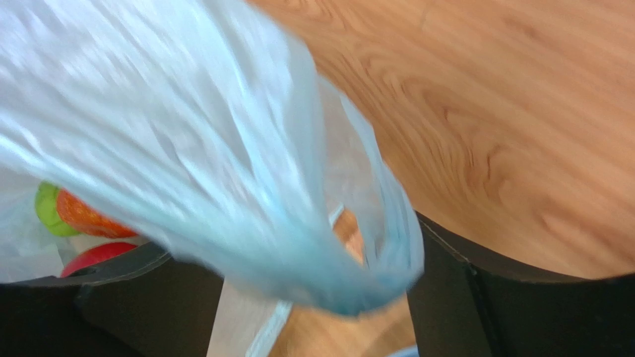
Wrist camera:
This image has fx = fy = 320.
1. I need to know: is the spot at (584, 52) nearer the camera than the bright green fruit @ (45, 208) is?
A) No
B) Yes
B
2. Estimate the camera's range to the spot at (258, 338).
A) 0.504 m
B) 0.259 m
B
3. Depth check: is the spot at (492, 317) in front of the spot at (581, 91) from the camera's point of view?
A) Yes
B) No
A
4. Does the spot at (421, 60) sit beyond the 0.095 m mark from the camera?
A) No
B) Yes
B
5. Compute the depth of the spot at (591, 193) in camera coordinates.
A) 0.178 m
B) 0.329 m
A
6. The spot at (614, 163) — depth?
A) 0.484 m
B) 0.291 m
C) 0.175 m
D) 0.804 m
C
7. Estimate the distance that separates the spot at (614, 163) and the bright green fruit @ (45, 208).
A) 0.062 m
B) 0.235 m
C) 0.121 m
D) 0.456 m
D
